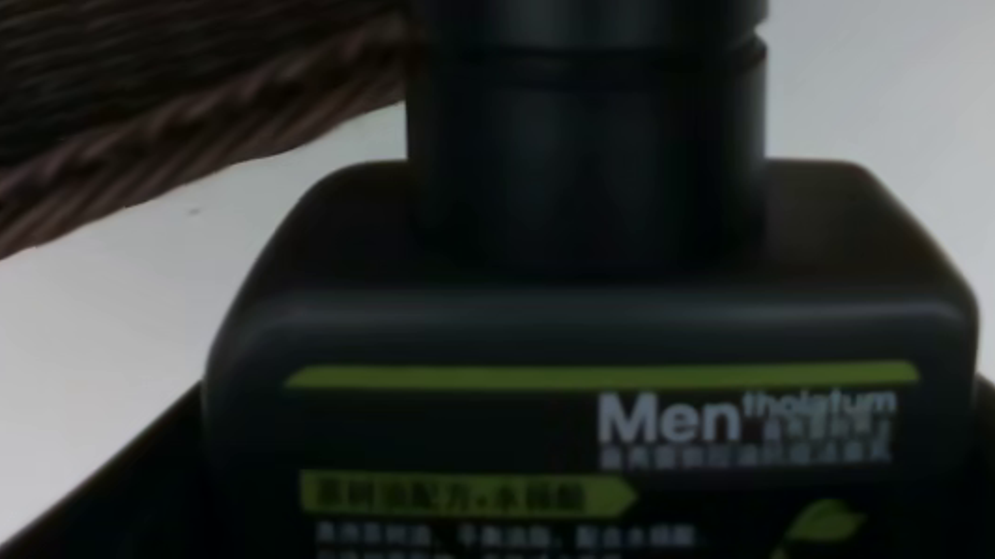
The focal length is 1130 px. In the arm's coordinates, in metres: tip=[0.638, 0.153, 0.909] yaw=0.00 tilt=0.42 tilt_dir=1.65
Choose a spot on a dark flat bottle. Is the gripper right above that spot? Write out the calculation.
Dark flat bottle: at (591, 298)
Where the gripper would land: (585, 395)
Gap right in the image ≈ 0.000 m
Gap up in the image ≈ 0.015 m
Image right, in the arm's axes = (cos(yaw), sin(yaw)) = (cos(0.00), sin(0.00)) = (1.000, 0.000)
Image up, in the arm's axes = (-sin(yaw), cos(yaw)) = (0.000, 1.000)
Move = gap right × image right + gap up × image up = 0.000 × (1.000, 0.000) + 0.015 × (0.000, 1.000) = (0.000, 0.015) m
Target = tip + move = (0.638, 0.153) + (0.000, 0.015) = (0.638, 0.168) m
Distance to move = √(0.000² + 0.015²) = 0.015 m
Lined up (within 0.02 m)? 0.015 < 0.02, so yes
